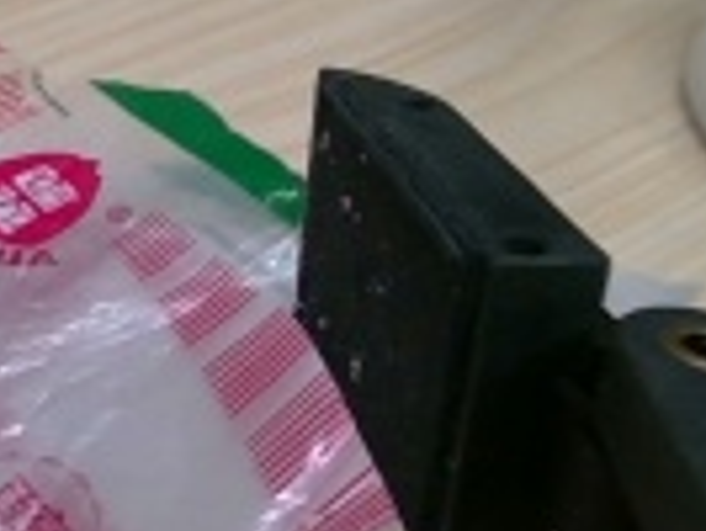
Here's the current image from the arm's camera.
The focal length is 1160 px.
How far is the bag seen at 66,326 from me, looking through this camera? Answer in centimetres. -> 16.5 centimetres
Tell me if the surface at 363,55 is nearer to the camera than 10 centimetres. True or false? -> false
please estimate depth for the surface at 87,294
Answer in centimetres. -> 16.8 centimetres
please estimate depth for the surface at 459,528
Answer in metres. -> 0.090 metres
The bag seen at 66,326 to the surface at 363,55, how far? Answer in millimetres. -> 135 millimetres
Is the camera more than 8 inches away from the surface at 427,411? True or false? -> false
